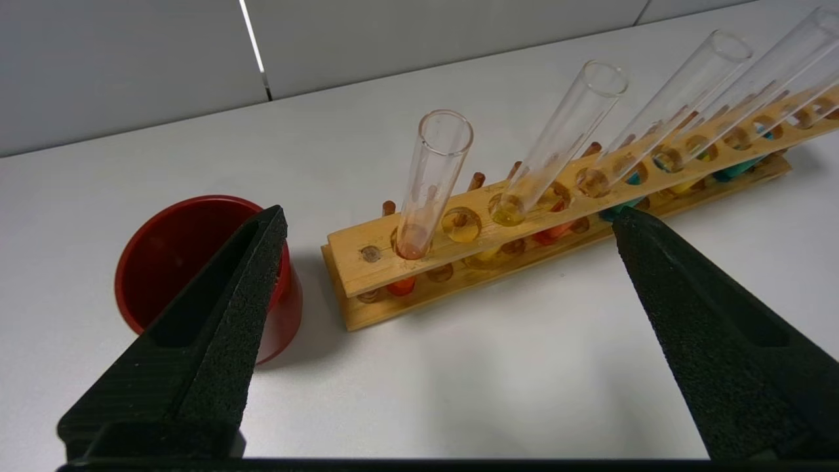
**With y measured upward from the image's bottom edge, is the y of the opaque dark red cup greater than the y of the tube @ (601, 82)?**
no

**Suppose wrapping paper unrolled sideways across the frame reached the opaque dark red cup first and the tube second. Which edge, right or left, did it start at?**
left

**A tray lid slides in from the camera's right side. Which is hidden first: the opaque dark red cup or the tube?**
the tube

